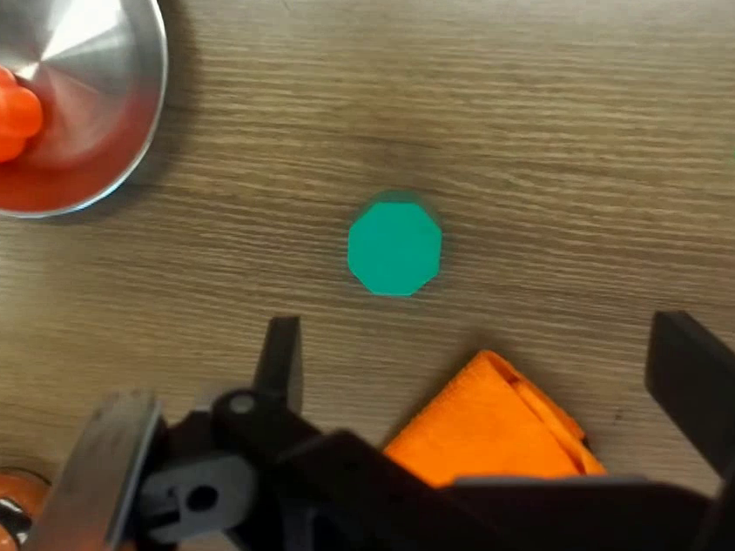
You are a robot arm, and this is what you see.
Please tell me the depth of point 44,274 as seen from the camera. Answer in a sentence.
It's roughly 12.3in from the lens.
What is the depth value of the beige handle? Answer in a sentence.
There isn't a beige handle in this view.
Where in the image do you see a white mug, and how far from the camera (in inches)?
This photo doesn't show any white mug.
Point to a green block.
394,250
